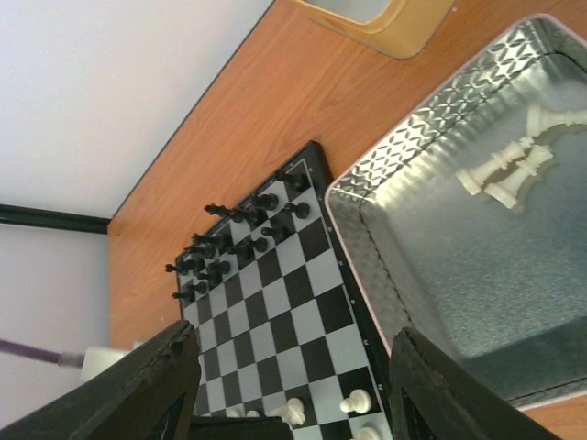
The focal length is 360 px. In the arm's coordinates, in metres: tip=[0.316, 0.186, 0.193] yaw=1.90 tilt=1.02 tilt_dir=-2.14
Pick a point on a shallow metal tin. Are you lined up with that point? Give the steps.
Shallow metal tin: pixel (488, 277)
Spot straight below the gripper: (513, 321)
Offset right in the picture ≈ -0.010 m
Offset up in the picture ≈ 0.027 m
Picture right, in the arm's axes = (cos(yaw), sin(yaw)) = (cos(1.90), sin(1.90)) = (-0.323, 0.946)
Picture up, in the arm's axes = (-sin(yaw), cos(yaw)) = (-0.946, -0.323)
Move = offset right × picture right + offset up × picture up = -0.010 × (-0.323, 0.946) + 0.027 × (-0.946, -0.323) = (-0.022, -0.018) m
New position = tip + move = (0.316, 0.186) + (-0.022, -0.018) = (0.294, 0.168) m
Distance to move = √((-0.022)² + (-0.018)²) = 0.028 m
Lined up (within 0.02 m)? 0.028 ≥ 0.02, so no
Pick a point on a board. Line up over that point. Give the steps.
Board: pixel (286, 330)
Spot straight below the gripper: (513, 321)
Offset right in the picture ≈ -0.182 m
Offset up in the picture ≈ -0.010 m
Picture right, in the arm's axes = (cos(yaw), sin(yaw)) = (cos(1.90), sin(1.90)) = (-0.323, 0.946)
Picture up, in the arm's axes = (-sin(yaw), cos(yaw)) = (-0.946, -0.323)
Move = offset right × picture right + offset up × picture up = -0.182 × (-0.323, 0.946) + (-0.010) × (-0.946, -0.323) = (0.068, -0.169) m
New position = tip + move = (0.316, 0.186) + (0.068, -0.169) = (0.384, 0.017) m
Distance to move = √(0.068² + (-0.169)²) = 0.182 m
Lined up before the move (within 0.02 m)? 0.182 ≥ 0.02, so no
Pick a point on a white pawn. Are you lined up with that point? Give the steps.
White pawn: pixel (358, 402)
Spot straight below the gripper: (513, 321)
Offset right in the picture ≈ -0.100 m
Offset up in the picture ≈ -0.057 m
Picture right, in the arm's axes = (cos(yaw), sin(yaw)) = (cos(1.90), sin(1.90)) = (-0.323, 0.946)
Picture up, in the arm's axes = (-sin(yaw), cos(yaw)) = (-0.946, -0.323)
Move = offset right × picture right + offset up × picture up = -0.100 × (-0.323, 0.946) + (-0.057) × (-0.946, -0.323) = (0.086, -0.076) m
New position = tip + move = (0.316, 0.186) + (0.086, -0.076) = (0.402, 0.110) m
Distance to move = √(0.086² + (-0.076)²) = 0.115 m
Lined up (within 0.02 m)? 0.115 ≥ 0.02, so no
